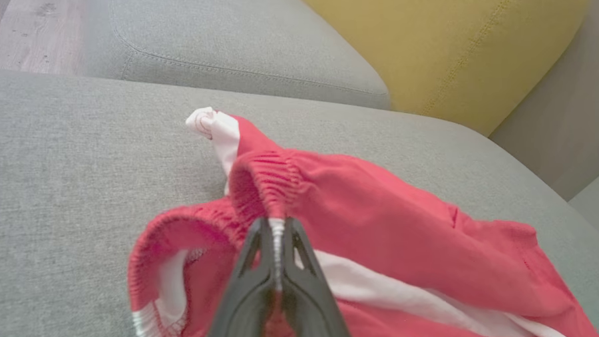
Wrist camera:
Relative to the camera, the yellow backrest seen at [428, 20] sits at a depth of 72 centimetres.
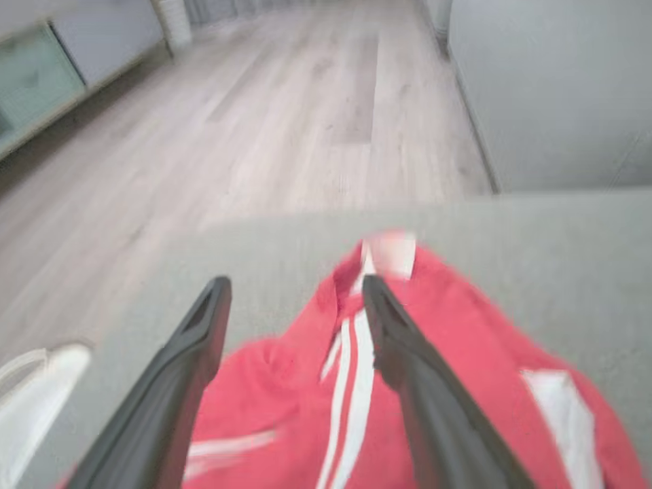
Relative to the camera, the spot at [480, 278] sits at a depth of 20 centimetres.
